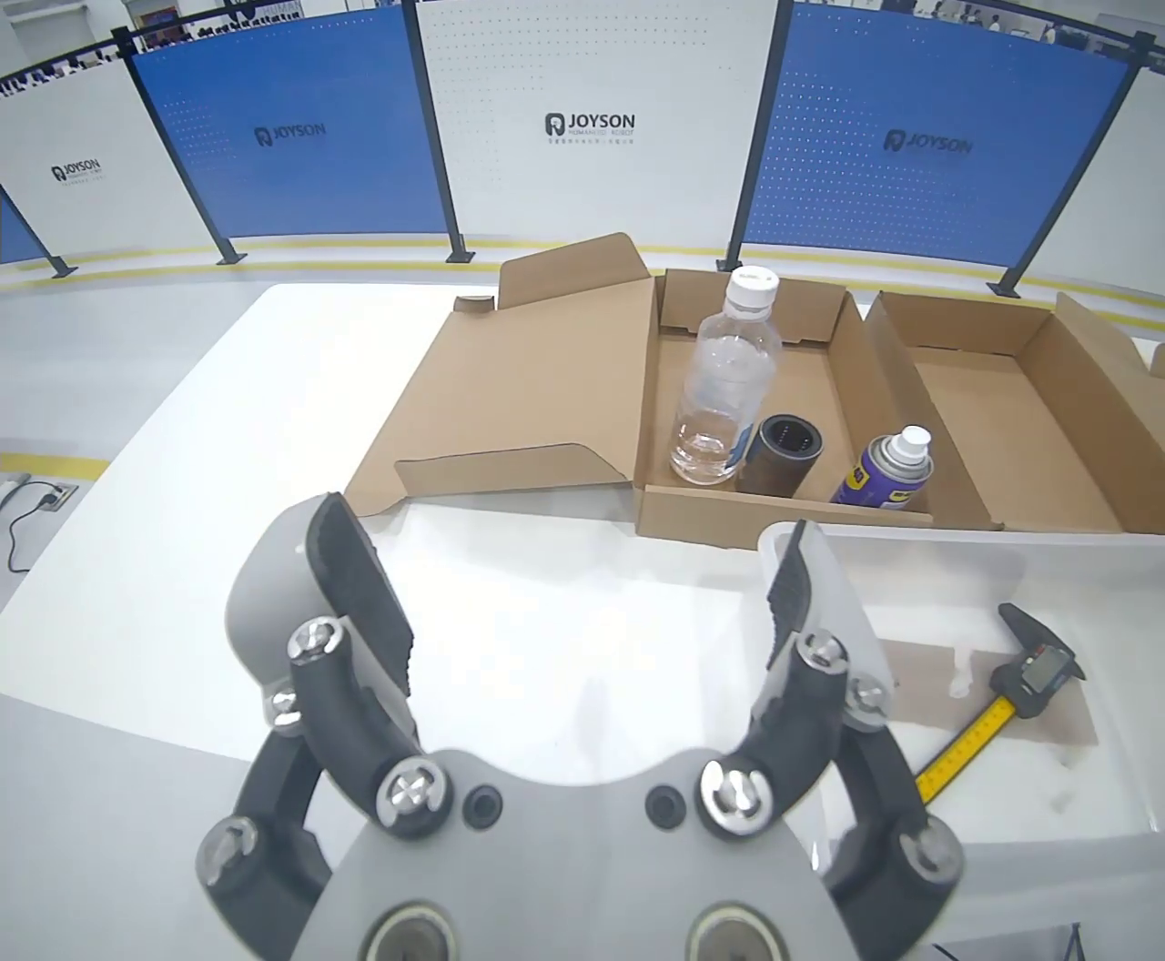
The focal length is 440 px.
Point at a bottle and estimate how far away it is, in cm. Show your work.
Location: (724, 381)
Edge pixels: (689, 366), (769, 387)
Apparent size = sqrt((769 - 689)^2 + (387 - 366)^2) = 83 px
Physical size ≈ 5.9 cm
Distance = focal length * physical size / apparent size = 440 * 5.9 / 83 = 31.3 cm
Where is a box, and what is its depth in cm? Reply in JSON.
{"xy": [710, 520], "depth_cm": 33.8}
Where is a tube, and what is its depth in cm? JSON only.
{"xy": [786, 450], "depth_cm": 33.2}
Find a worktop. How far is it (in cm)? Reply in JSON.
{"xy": [227, 436], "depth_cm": 45.8}
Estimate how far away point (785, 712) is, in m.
0.074
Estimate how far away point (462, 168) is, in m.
2.109
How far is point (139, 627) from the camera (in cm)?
33.5
